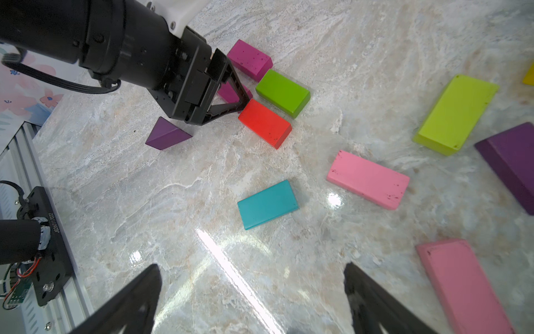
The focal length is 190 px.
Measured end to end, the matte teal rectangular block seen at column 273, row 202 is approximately 6.0 cm.
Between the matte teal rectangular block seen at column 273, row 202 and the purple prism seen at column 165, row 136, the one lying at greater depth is the purple prism.
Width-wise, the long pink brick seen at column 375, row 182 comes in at 3.1 cm.
